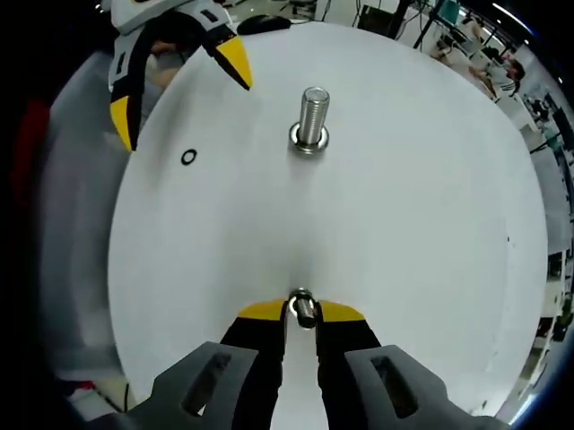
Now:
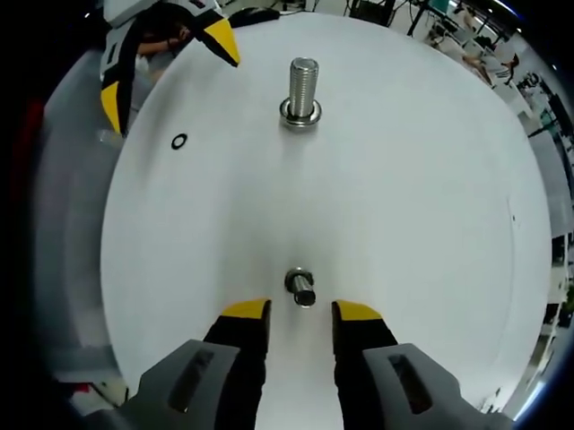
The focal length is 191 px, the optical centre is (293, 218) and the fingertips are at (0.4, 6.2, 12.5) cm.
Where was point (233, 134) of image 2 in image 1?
[243, 155]
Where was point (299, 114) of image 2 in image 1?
[307, 141]
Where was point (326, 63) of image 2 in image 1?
[333, 80]
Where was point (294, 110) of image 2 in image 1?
[303, 137]
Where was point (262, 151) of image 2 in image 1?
[271, 174]
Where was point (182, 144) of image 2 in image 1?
[192, 160]
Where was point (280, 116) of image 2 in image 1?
[289, 140]
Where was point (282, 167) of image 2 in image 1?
[289, 189]
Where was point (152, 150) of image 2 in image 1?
[162, 164]
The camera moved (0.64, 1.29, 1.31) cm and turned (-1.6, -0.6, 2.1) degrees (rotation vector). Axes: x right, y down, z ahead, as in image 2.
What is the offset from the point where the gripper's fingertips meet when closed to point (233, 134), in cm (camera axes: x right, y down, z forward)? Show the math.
In image 1: (243, 155)
Lens distortion: too large to triangulate
Depth by eye ≈ 15.4 cm
Right of the camera ≈ -5.4 cm
Down from the camera ≈ -7.6 cm
Offset = (right, down, depth) − fingertips = (-5.4, -7.6, 15.4) − (0.4, 6.2, 12.5) = (-5.8, -13.8, 2.9) cm
Is that point where the fingertips would close? no
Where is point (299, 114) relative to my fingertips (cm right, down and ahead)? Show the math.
In image 1: (307, 141)
Lens distortion: too large to triangulate
Depth by eye ≈ 13.9 cm
Right of the camera ≈ 0.5 cm
Down from the camera ≈ -8.6 cm
Offset = (right, down, depth) − fingertips = (0.5, -8.6, 13.9) − (0.4, 6.2, 12.5) = (0.1, -14.8, 1.4) cm
Is that point where the fingertips would close? no
